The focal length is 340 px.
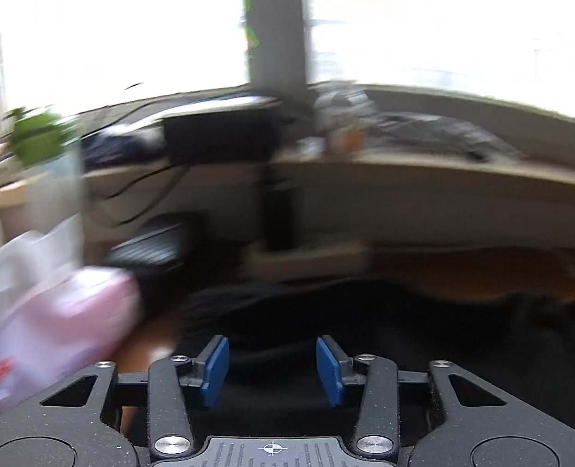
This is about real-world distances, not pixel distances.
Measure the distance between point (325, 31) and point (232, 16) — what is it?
0.480 feet

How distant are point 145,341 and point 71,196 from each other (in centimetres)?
20.6

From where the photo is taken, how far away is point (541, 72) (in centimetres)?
41.3

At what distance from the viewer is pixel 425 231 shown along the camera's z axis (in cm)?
41.5

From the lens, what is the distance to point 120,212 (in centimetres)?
38.6

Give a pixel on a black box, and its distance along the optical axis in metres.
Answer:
[219,134], 0.348 metres

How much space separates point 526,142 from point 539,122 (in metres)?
0.04

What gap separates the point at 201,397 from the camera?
89mm

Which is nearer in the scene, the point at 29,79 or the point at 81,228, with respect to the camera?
the point at 81,228

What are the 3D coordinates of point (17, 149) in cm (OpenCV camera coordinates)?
(-28.6, -9.6, 27.7)

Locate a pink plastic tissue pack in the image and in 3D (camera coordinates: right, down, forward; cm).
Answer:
[49,332], at (-17.5, 7.0, 20.2)

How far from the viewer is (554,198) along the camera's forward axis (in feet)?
1.12

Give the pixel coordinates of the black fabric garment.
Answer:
(427, 332)

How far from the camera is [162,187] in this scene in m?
0.38

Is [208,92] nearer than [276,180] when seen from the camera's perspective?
No

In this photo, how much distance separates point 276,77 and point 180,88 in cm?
16.8

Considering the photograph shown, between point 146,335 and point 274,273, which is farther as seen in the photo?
point 274,273

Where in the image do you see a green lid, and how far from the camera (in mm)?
(41, 137), 286 mm

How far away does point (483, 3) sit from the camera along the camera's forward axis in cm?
38.3

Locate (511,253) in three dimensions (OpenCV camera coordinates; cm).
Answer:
(30.4, 2.3, 39.6)

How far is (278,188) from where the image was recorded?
1.102 feet
